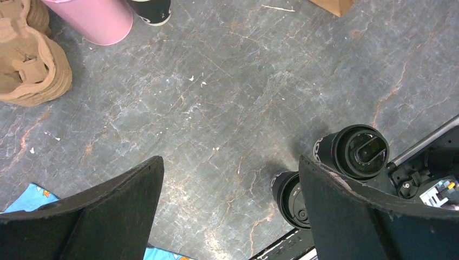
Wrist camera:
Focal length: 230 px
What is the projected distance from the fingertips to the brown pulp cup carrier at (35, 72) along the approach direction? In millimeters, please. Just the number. 240
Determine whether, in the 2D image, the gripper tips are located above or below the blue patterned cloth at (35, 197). above
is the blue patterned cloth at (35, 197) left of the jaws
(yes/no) yes
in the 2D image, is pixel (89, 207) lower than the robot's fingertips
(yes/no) yes
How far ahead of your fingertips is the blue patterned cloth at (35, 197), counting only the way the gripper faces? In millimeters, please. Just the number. 92
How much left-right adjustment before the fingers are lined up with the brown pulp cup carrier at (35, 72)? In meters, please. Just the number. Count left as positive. +0.324
